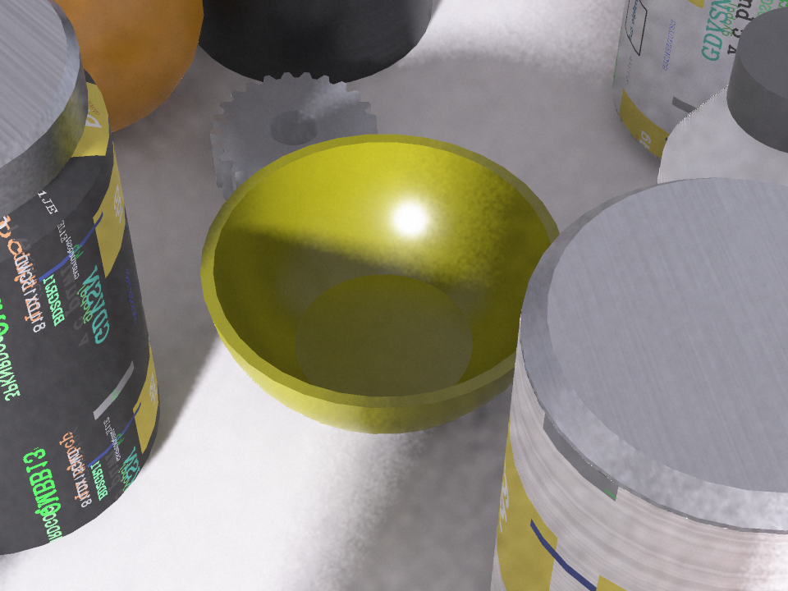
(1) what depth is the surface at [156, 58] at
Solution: 39.9 cm.
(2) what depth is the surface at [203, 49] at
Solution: 45.8 cm.
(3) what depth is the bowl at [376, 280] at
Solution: 39.3 cm.
